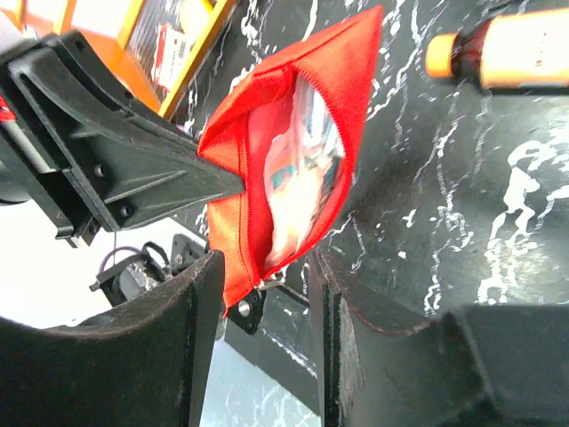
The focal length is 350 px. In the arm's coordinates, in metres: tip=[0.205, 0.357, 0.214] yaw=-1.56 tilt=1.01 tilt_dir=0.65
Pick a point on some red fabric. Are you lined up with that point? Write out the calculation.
Red fabric: pixel (336, 58)
Going straight down, the gripper lands at: (430, 215)
Offset right in the image ≈ 0.000 m
Offset up in the image ≈ 0.093 m
Image right, in the arm's axes = (cos(yaw), sin(yaw)) = (cos(-1.56), sin(-1.56)) = (0.011, -1.000)
Image up, in the arm's axes = (-sin(yaw), cos(yaw)) = (1.000, 0.011)
Move = offset right × image right + offset up × image up = 0.000 × (0.011, -1.000) + 0.093 × (1.000, 0.011) = (0.093, 0.001) m
Target = tip + move = (0.205, 0.357) + (0.093, 0.001) = (0.298, 0.358) m
Distance to move = √(0.093² + 0.001²) = 0.093 m
Lined up (within 0.02 m)? 0.093 ≥ 0.02, so no
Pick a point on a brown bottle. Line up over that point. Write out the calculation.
Brown bottle: pixel (514, 51)
Going straight down, the gripper lands at: (430, 215)
Offset right in the image ≈ 0.059 m
Offset up in the image ≈ 0.110 m
Image right, in the arm's axes = (cos(yaw), sin(yaw)) = (cos(-1.56), sin(-1.56)) = (0.011, -1.000)
Image up, in the arm's axes = (-sin(yaw), cos(yaw)) = (1.000, 0.011)
Move = offset right × image right + offset up × image up = 0.059 × (0.011, -1.000) + 0.110 × (1.000, 0.011) = (0.111, -0.058) m
Target = tip + move = (0.205, 0.357) + (0.111, -0.058) = (0.316, 0.299) m
Distance to move = √(0.111² + (-0.058)²) = 0.125 m
Lined up to begin with (within 0.02 m)? 0.125 ≥ 0.02, so no
